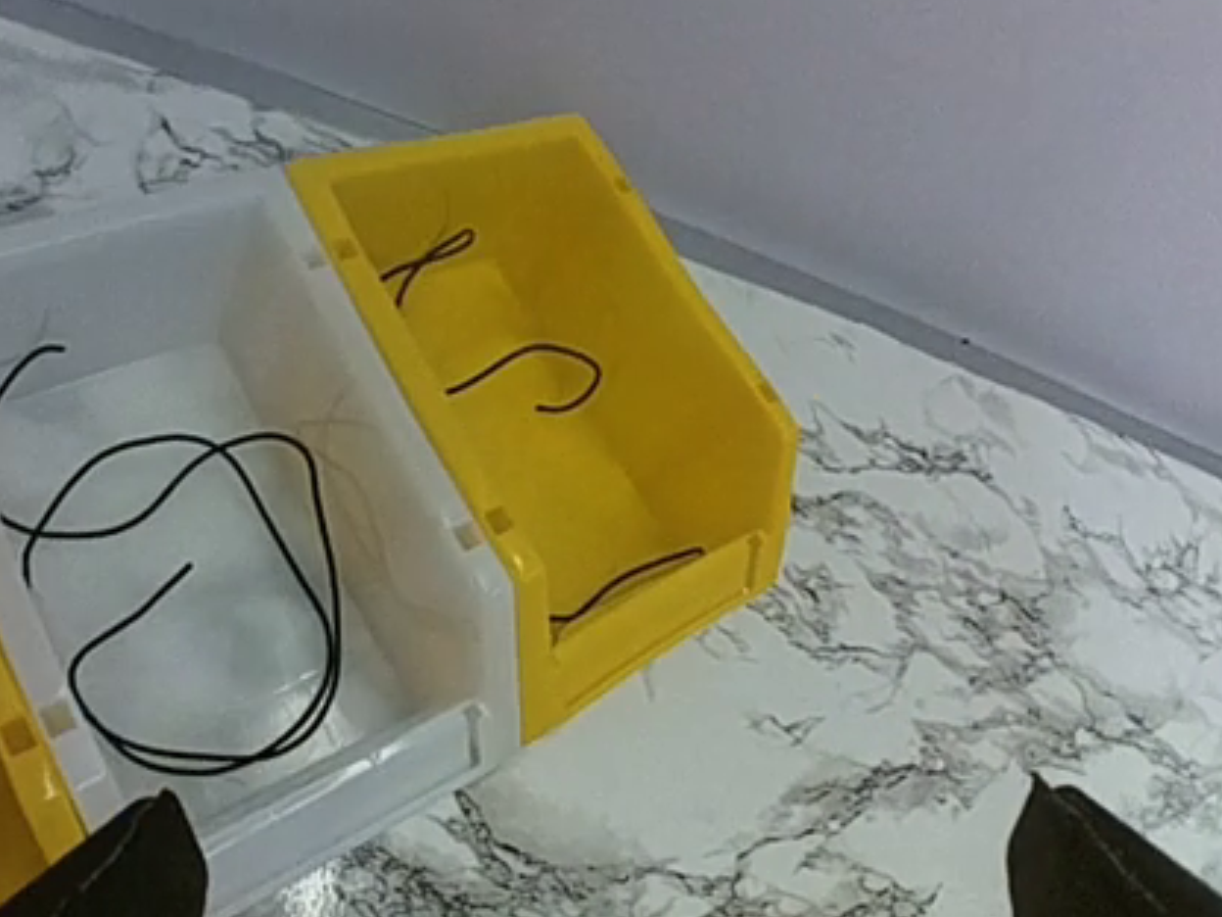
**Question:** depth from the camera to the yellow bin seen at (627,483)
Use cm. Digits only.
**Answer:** 37.3

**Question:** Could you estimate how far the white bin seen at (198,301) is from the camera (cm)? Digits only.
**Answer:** 29.6

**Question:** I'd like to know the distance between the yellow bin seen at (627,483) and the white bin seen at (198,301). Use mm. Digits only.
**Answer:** 171

